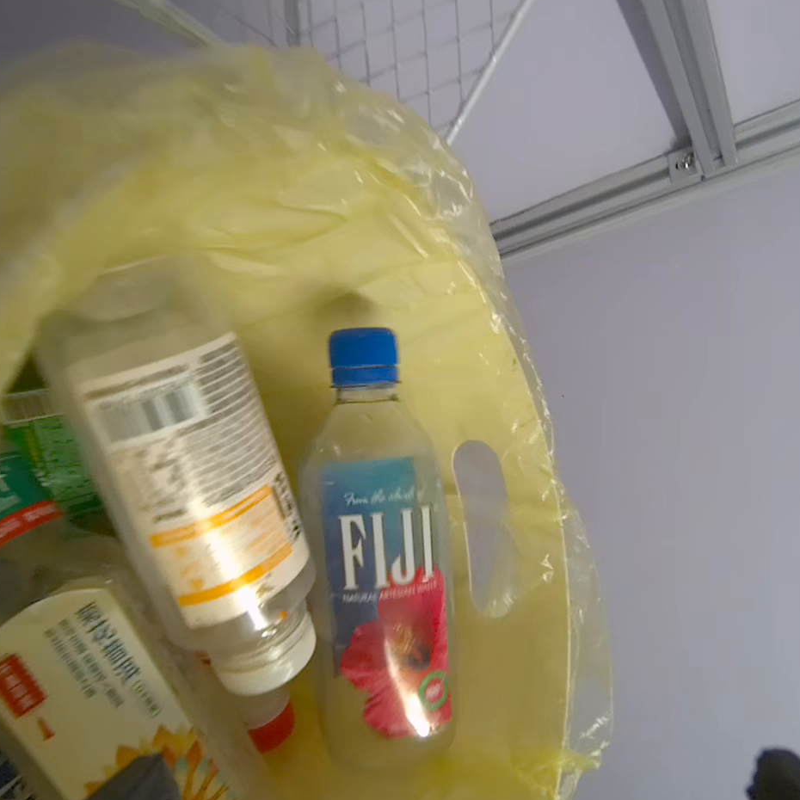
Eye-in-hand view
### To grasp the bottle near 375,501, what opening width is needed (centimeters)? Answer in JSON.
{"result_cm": 5.2}

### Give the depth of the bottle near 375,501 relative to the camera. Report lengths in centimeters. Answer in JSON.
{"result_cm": 21.1}

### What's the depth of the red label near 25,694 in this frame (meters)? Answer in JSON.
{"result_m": 0.171}

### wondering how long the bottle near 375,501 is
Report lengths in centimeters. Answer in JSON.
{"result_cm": 16.4}

